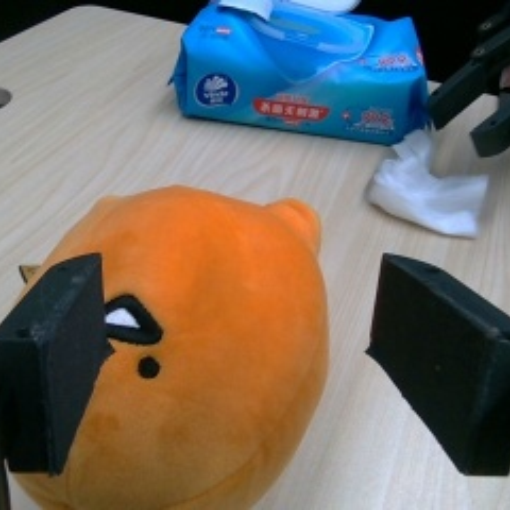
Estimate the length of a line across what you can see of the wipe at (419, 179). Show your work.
Real size ~ 7.1 cm
Endpoints: (386, 159), (476, 215)
Size in pixels = sqrt((476 - 386)**2 + (215 - 159)**2) = 106 px
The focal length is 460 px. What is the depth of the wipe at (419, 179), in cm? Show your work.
Depth = focal length * real size / size in pixels = 460 * 7.1 / 106 = 30.8 cm
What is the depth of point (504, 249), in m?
0.30
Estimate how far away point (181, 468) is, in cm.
12.5
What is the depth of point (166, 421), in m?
0.12
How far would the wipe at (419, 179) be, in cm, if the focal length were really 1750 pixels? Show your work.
Depth = focal length * real size / size in pixels = 1750 * 7.1 / 106 = 117.2 cm
